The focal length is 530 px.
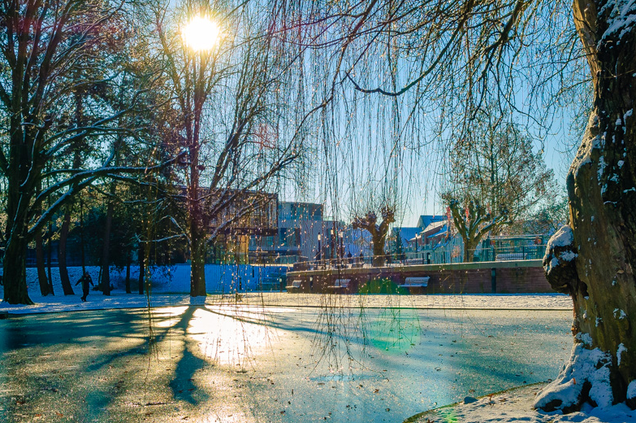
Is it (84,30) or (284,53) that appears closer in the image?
(284,53)

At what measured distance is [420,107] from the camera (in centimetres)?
386

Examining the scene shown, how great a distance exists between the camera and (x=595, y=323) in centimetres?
398

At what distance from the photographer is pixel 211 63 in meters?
3.91

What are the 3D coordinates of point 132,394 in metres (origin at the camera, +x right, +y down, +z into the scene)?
(-2.06, 2.04, 5.92)

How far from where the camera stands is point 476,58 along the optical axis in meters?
4.60

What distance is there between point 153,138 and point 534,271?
16.1 metres

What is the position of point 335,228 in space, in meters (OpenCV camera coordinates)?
(0.11, 0.11, 3.53)

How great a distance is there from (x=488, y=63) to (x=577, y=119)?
6.42ft

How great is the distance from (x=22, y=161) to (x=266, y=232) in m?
20.0

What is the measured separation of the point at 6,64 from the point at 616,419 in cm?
2416

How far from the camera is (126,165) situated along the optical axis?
67.4 feet

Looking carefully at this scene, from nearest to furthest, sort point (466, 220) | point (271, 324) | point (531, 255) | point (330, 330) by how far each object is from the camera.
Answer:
point (330, 330) → point (271, 324) → point (531, 255) → point (466, 220)

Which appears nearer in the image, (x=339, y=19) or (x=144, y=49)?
(x=339, y=19)

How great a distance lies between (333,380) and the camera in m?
6.52

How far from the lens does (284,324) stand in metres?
13.6

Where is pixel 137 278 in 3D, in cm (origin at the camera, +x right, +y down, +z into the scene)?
(-1603, 599, 4761)

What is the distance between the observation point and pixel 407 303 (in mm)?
22726

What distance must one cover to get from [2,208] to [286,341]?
777 inches

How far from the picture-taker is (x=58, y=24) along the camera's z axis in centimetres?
2044

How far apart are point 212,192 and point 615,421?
3755mm

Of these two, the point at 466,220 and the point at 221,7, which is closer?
the point at 221,7

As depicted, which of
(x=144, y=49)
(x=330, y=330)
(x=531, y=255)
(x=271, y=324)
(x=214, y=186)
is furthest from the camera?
(x=531, y=255)
